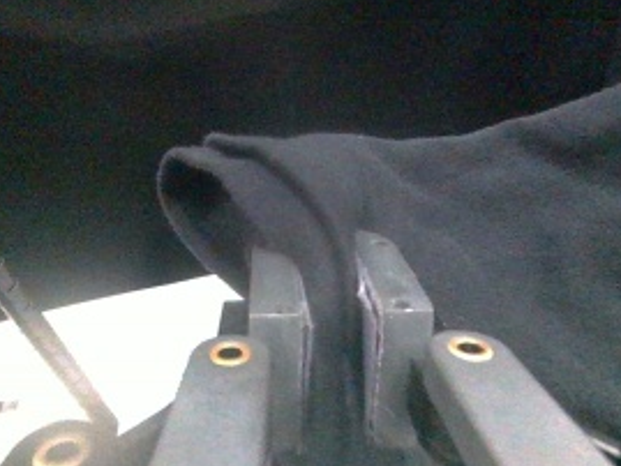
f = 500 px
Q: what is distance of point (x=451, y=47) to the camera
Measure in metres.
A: Approximately 1.048 m.
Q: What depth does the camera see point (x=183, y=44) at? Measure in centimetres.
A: Approximately 89.8 cm.
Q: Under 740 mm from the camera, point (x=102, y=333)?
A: No.
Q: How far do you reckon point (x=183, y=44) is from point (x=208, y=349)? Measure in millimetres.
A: Approximately 924 mm.
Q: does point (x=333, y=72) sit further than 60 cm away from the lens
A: Yes.
